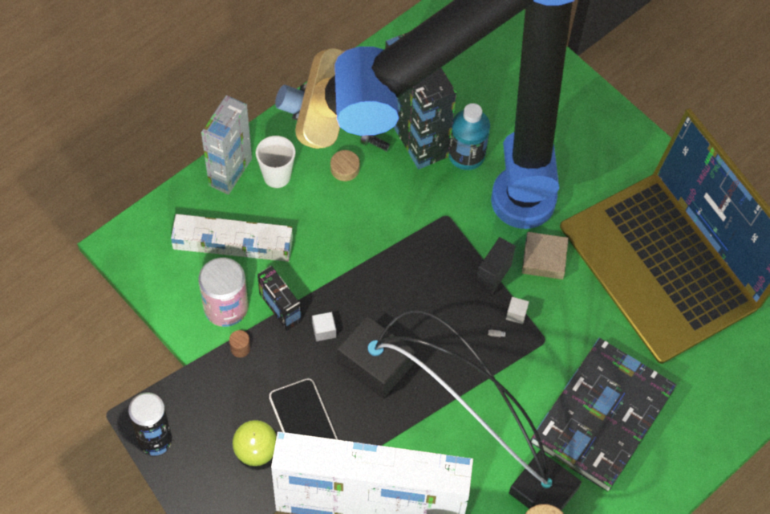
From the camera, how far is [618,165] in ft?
8.68

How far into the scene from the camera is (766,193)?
3345 millimetres

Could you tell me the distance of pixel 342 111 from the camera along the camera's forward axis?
2055 millimetres

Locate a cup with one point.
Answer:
[276, 160]

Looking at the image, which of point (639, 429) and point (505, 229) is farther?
point (505, 229)

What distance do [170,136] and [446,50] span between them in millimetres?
1442

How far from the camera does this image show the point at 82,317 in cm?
315.3

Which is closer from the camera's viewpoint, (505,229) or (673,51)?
(505,229)

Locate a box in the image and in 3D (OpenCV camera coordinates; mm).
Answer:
[545,255], at (269, -2, 2526)

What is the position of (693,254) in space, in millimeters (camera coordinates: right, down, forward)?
(523, -3, 2549)

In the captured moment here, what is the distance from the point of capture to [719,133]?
3.42 m

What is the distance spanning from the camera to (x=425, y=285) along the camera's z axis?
251.8 cm

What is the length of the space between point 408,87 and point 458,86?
0.65 meters

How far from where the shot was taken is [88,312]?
3.16m

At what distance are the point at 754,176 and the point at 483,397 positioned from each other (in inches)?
48.10

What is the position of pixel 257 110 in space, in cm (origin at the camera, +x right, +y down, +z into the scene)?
(-28.9, -33.2, 341.1)

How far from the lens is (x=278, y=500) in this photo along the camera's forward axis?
2.28 metres

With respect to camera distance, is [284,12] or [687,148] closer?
[687,148]

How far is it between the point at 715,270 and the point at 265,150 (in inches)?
31.09
